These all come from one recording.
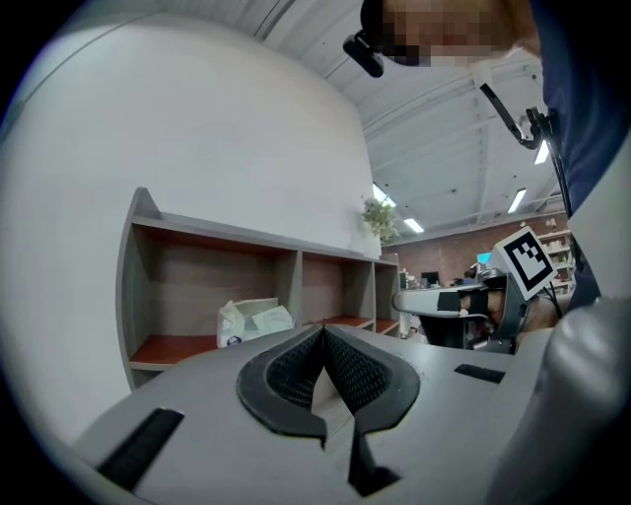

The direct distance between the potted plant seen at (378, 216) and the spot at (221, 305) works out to 69.2cm.
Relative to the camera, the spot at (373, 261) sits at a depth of 52.5cm.
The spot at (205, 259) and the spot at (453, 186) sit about 336.1cm from each other.
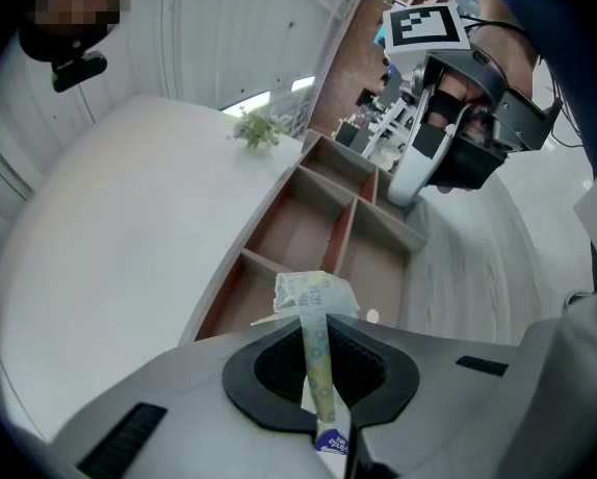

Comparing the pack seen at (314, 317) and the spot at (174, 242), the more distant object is the spot at (174, 242).
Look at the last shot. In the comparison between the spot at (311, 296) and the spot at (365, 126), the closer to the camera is the spot at (311, 296).
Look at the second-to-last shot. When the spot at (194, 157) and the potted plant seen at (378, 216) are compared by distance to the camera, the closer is the spot at (194, 157).
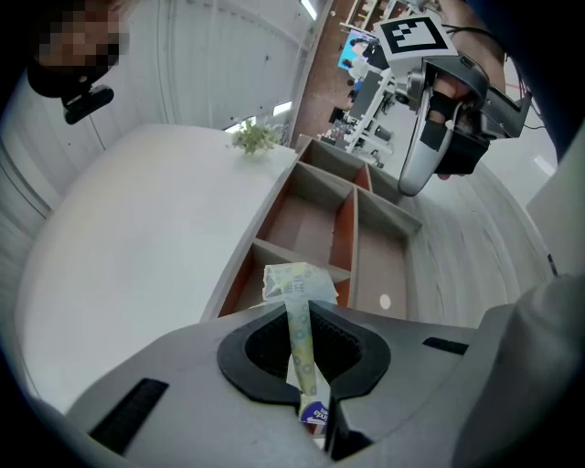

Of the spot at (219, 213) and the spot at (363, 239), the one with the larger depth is the spot at (363, 239).
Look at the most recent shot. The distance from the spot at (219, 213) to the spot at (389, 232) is 67.7cm.
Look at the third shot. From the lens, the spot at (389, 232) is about 54.3cm away.
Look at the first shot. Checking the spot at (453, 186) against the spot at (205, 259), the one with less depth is the spot at (205, 259).
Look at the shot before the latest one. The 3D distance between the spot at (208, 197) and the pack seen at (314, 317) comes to 54.5cm.
